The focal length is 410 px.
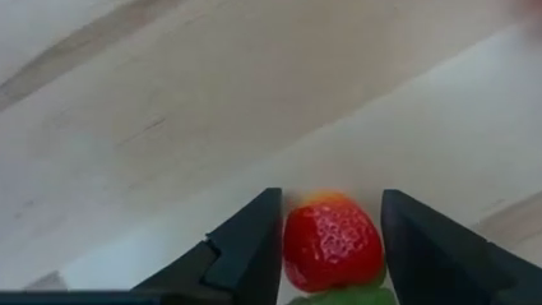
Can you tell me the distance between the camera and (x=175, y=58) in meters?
0.105

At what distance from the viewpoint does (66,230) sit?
0.118 meters

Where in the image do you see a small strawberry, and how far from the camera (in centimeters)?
[329,244], 10.1 centimeters

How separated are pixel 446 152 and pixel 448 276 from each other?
0.046 metres

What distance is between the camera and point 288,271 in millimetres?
107

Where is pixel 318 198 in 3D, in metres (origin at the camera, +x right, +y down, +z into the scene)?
(0.012, 0.012, 0.107)

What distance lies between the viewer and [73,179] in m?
0.114

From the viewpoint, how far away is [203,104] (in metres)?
0.107

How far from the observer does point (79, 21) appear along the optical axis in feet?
0.342

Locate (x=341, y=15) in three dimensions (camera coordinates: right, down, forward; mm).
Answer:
(17, -34, 100)

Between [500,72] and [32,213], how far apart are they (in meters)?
0.130

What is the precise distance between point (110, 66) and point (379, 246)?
8.2cm

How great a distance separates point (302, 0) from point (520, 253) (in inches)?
3.58

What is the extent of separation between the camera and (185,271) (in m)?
0.065

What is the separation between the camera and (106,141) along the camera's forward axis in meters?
0.111

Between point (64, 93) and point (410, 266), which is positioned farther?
point (64, 93)
